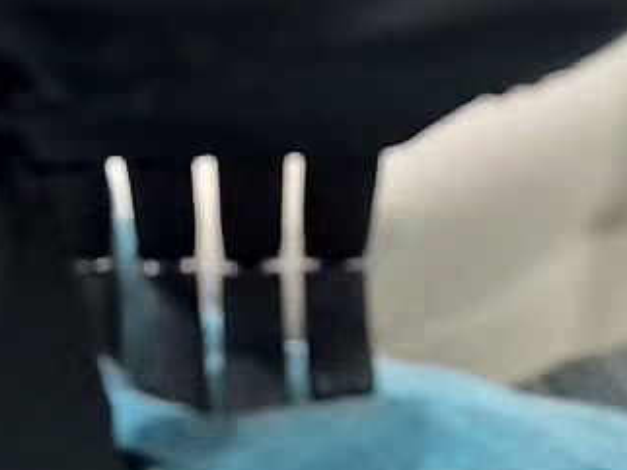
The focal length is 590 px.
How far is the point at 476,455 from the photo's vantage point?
0.412 feet

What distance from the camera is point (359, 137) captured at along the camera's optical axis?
0.073m

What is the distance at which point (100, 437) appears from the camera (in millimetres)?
63

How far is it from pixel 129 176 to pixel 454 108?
0.170 ft

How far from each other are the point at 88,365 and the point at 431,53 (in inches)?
1.87

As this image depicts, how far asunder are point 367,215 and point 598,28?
50mm

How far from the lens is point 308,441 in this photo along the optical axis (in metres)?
0.108

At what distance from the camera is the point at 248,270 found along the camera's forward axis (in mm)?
108

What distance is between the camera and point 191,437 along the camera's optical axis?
100 millimetres

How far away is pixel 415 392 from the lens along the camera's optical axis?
121 mm

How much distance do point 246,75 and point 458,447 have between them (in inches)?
3.74

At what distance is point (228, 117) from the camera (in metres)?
0.063

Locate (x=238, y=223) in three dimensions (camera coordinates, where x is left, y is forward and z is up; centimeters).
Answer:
(1.3, 10.3, 0.2)

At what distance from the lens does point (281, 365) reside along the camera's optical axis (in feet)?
0.352

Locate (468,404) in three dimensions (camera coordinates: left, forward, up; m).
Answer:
(-0.031, 0.125, -0.035)

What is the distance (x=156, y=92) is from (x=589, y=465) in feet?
0.399

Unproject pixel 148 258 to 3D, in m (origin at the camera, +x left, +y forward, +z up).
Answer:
(0.030, 0.105, -0.004)

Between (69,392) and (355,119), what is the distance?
0.142 ft
